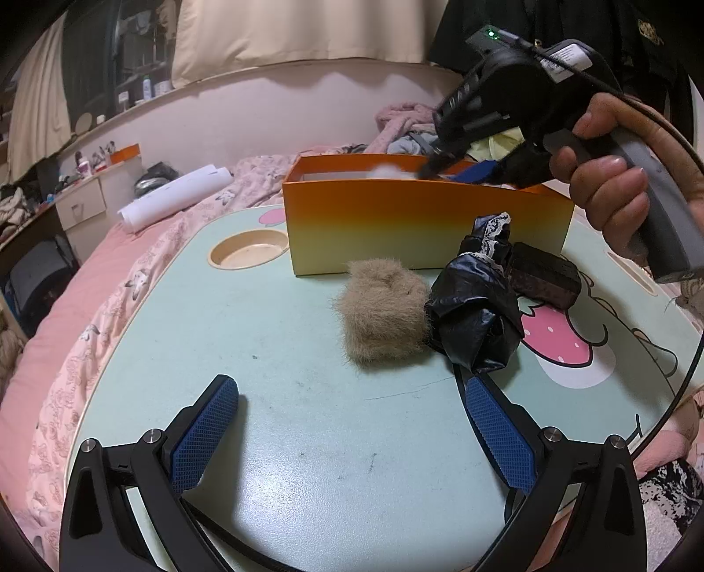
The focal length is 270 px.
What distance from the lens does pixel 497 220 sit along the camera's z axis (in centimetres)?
12.4

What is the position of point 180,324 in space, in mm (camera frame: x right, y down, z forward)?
(-110, 16, 149)

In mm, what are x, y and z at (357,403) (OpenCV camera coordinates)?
(2, 45, 110)

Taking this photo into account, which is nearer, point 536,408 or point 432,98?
point 536,408

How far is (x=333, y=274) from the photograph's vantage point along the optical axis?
0.191 metres

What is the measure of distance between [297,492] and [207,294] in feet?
0.480

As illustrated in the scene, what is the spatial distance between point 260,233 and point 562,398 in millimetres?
285

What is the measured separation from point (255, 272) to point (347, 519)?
173 millimetres

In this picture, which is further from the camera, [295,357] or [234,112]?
[234,112]

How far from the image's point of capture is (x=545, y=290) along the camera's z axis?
156 millimetres

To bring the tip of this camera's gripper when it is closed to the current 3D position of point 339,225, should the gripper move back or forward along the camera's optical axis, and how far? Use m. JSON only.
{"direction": "forward", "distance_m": 0.040}

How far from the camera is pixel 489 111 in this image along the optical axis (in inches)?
4.70

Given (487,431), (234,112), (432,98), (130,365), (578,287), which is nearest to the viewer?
(487,431)

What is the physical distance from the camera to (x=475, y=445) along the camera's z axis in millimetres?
91

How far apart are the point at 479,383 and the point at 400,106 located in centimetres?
140.6

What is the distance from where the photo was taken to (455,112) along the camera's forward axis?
0.429ft

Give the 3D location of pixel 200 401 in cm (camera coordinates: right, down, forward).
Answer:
(-5.5, 3.7, 8.2)

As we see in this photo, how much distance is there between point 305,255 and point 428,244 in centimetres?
8.6

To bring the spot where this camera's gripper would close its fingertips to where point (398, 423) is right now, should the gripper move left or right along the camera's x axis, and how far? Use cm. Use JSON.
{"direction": "right", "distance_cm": 1.9}

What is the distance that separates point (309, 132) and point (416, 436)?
4.697ft

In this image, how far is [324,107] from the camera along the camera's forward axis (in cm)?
111.1

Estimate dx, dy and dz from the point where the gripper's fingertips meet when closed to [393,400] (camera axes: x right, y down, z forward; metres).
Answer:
(0.018, 0.009, -0.019)

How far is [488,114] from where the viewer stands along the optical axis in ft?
0.403

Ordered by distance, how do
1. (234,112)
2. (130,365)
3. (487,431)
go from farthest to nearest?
(234,112) → (130,365) → (487,431)

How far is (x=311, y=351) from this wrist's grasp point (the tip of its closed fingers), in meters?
0.022

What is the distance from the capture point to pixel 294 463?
0.286ft

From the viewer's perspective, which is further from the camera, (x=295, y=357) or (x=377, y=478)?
(x=295, y=357)
